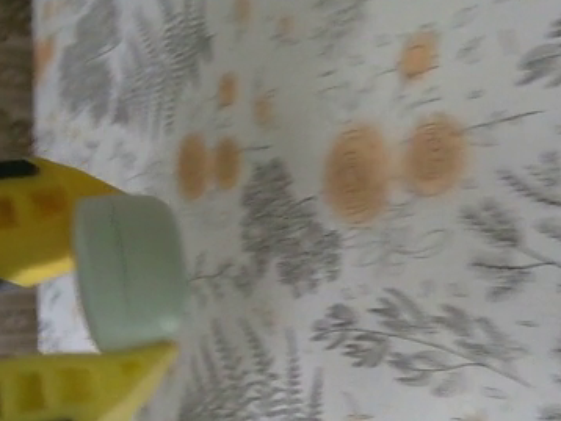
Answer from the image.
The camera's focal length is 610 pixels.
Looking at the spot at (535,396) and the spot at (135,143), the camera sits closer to the spot at (535,396).
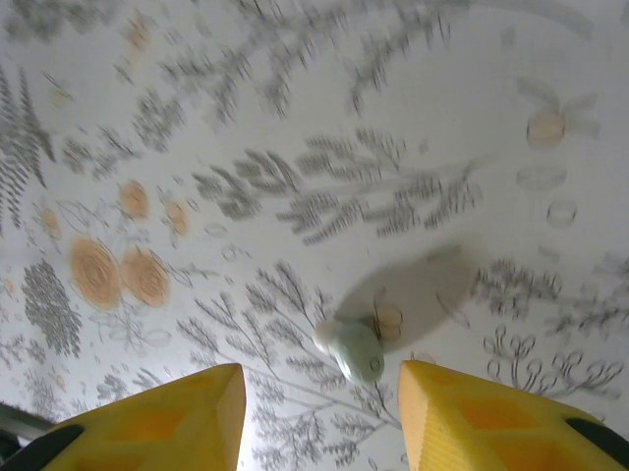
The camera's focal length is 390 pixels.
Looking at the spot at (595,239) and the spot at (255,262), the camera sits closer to the spot at (595,239).
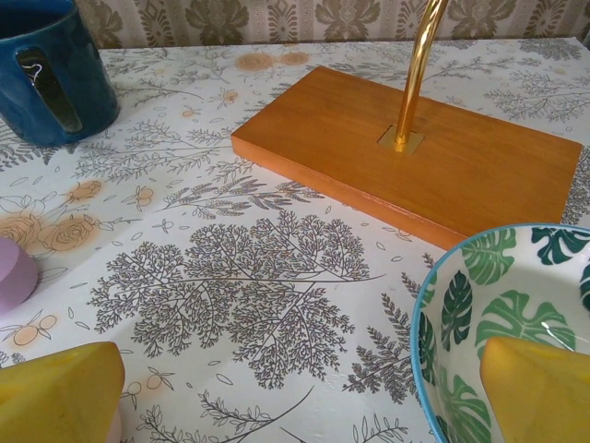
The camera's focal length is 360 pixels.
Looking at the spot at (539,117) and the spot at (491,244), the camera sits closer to the spot at (491,244).
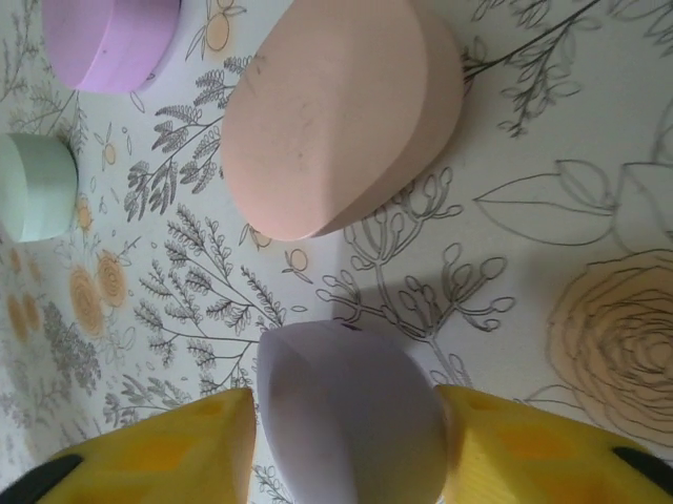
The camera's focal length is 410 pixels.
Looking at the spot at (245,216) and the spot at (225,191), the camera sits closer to the spot at (245,216).
